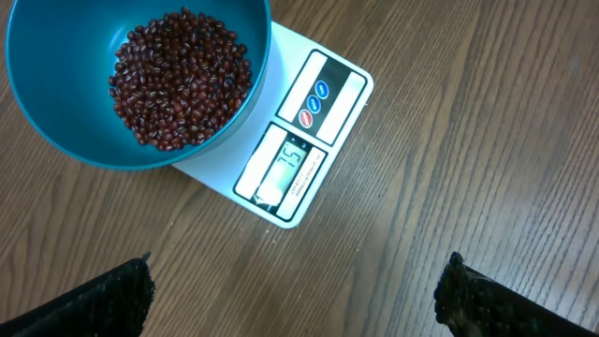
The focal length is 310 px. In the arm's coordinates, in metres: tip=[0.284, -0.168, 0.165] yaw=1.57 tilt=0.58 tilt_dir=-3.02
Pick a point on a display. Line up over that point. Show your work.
Display: at (290, 157)
Spot straight below the gripper: (314, 231)
Gap right in the image ≈ -0.020 m
Gap up in the image ≈ 0.062 m
Image right, in the arm's axes = (cos(yaw), sin(yaw)) = (cos(1.57), sin(1.57)) = (0.001, 1.000)
Image up, in the arm's axes = (-sin(yaw), cos(yaw)) = (-1.000, 0.001)
Move = gap right · image right + gap up · image up = -0.020 · (0.001, 1.000) + 0.062 · (-1.000, 0.001) = (-0.062, -0.020) m
New position = tip + move = (0.284, -0.168) + (-0.062, -0.020) = (0.222, -0.188) m
Length of the move = √((-0.062)² + (-0.020)²) = 0.065 m
Lined up before moving (within 0.02 m)? 0.065 ≥ 0.02, so no
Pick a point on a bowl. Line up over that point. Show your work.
Bowl: at (65, 33)
Spot straight below the gripper: (314, 231)
Gap right in the image ≈ -0.177 m
Gap up in the image ≈ 0.143 m
Image right, in the arm's axes = (cos(yaw), sin(yaw)) = (cos(1.57), sin(1.57)) = (0.001, 1.000)
Image up, in the arm's axes = (-sin(yaw), cos(yaw)) = (-1.000, 0.001)
Move = gap right · image right + gap up · image up = -0.177 · (0.001, 1.000) + 0.143 · (-1.000, 0.001) = (-0.143, -0.177) m
New position = tip + move = (0.284, -0.168) + (-0.143, -0.177) = (0.141, -0.345) m
Length of the move = √((-0.143)² + (-0.177)²) = 0.228 m
Lined up before moving (within 0.02 m)? 0.228 ≥ 0.02, so no
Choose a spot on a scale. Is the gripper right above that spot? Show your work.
Scale: at (265, 168)
Spot straight below the gripper: (314, 231)
Gap right in the image ≈ -0.041 m
Gap up in the image ≈ 0.053 m
Image right, in the arm's axes = (cos(yaw), sin(yaw)) = (cos(1.57), sin(1.57)) = (0.001, 1.000)
Image up, in the arm's axes = (-sin(yaw), cos(yaw)) = (-1.000, 0.001)
Move = gap right · image right + gap up · image up = -0.041 · (0.001, 1.000) + 0.053 · (-1.000, 0.001) = (-0.053, -0.041) m
New position = tip + move = (0.284, -0.168) + (-0.053, -0.041) = (0.231, -0.209) m
Length of the move = √((-0.053)² + (-0.041)²) = 0.067 m
Lined up (within 0.02 m)? 0.067 ≥ 0.02, so no
